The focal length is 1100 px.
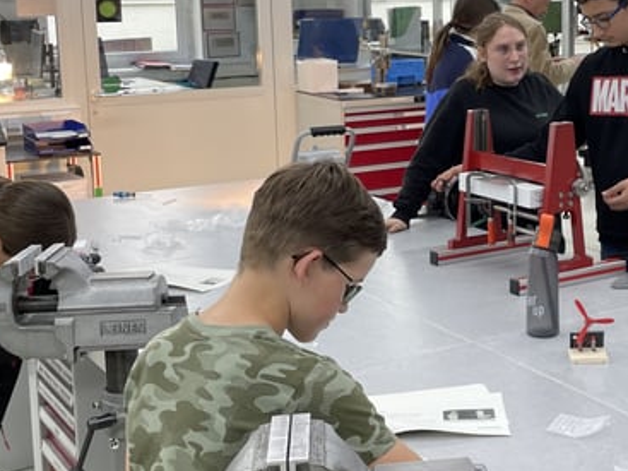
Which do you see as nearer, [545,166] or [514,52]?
[545,166]

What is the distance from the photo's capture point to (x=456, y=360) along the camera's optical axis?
224cm

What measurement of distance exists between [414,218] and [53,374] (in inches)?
55.0

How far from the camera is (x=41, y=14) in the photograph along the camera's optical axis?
586 cm

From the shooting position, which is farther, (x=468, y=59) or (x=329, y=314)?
(x=468, y=59)

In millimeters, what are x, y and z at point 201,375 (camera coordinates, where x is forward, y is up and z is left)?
(1226, -157, 127)

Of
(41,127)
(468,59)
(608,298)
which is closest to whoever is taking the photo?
(608,298)

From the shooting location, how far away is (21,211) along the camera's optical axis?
2.09 meters

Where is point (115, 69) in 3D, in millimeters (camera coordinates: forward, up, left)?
(6176, 930, 1113)

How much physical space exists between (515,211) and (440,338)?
644 mm

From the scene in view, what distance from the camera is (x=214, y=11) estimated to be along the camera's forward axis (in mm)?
6373

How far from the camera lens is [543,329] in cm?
236

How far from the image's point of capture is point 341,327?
249cm

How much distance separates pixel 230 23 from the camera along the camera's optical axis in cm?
641

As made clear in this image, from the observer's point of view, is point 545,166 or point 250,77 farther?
point 250,77

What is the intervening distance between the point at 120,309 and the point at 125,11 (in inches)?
178

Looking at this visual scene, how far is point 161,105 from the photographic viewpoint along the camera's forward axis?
618 cm

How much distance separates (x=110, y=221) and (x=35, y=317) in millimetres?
1804

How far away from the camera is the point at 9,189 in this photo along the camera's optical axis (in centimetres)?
214

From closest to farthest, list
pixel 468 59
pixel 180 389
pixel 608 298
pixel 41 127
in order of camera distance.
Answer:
pixel 180 389, pixel 608 298, pixel 468 59, pixel 41 127

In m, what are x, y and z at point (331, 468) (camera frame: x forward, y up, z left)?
(0.93, -0.20, -0.01)

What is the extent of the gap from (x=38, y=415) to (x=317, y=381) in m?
1.73

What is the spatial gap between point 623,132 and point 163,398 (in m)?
2.13
